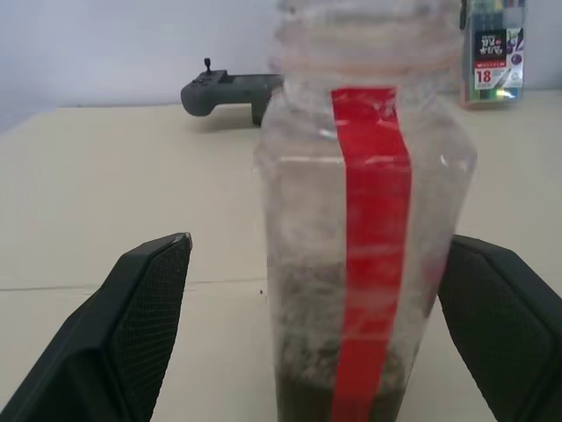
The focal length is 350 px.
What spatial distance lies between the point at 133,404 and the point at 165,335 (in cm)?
1.7

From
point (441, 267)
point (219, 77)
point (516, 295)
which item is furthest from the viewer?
point (219, 77)

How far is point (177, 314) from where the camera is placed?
0.09 m

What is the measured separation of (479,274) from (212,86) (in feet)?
1.31

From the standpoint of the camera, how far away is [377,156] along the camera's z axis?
6.7 centimetres

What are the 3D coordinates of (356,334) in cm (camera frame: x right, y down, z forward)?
(1.7, 2.8, 7.9)

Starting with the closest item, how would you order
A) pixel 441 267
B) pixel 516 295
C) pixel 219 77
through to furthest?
pixel 516 295 → pixel 441 267 → pixel 219 77

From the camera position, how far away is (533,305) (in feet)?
0.20

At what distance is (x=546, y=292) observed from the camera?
64 millimetres

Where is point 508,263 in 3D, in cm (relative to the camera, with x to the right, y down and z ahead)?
(4.7, 1.1, 7.1)

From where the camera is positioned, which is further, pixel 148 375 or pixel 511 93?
pixel 511 93

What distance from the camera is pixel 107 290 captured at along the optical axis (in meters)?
0.07

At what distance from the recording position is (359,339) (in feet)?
0.26

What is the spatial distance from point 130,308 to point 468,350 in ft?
0.24

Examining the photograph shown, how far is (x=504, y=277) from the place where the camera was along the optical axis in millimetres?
68

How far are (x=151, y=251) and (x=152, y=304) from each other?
1.2 centimetres

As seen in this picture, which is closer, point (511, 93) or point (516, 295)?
point (516, 295)

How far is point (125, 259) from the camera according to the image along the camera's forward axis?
74 millimetres

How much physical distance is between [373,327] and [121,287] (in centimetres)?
5.4

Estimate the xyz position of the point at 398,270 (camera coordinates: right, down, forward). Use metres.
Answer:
(0.025, 0.013, 0.075)

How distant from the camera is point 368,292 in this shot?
7.4cm

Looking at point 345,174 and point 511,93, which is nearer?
point 345,174
